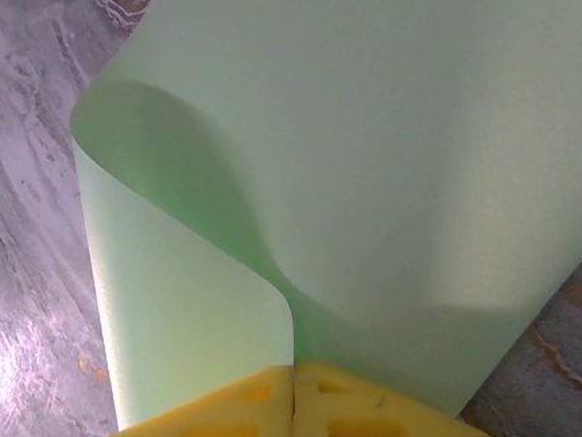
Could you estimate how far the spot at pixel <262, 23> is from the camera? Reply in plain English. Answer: Estimated at 10.0 cm.
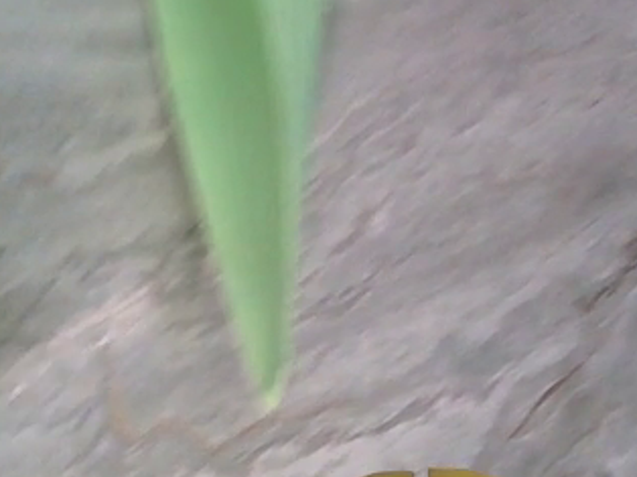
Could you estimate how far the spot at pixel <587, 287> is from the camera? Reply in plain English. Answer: Estimated at 21.5 cm.
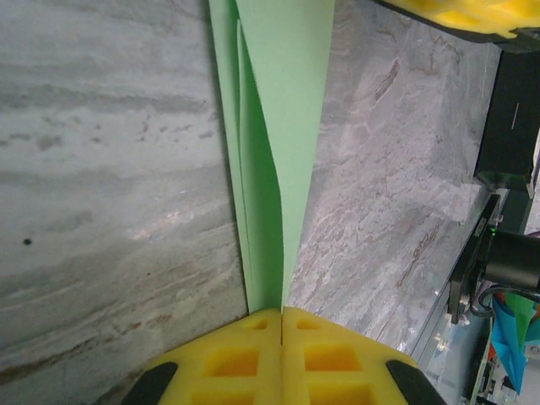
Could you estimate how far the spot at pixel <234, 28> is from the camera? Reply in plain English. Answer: Estimated at 6.6 cm.
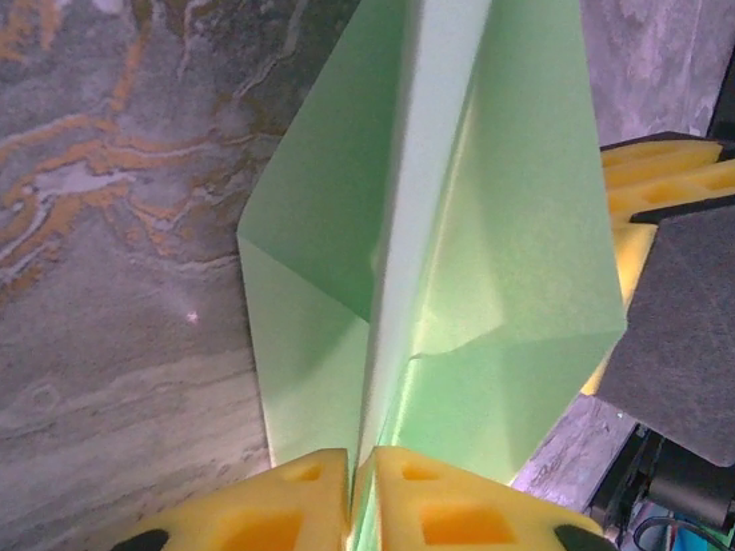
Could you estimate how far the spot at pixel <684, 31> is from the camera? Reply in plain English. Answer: Estimated at 23.9 cm.
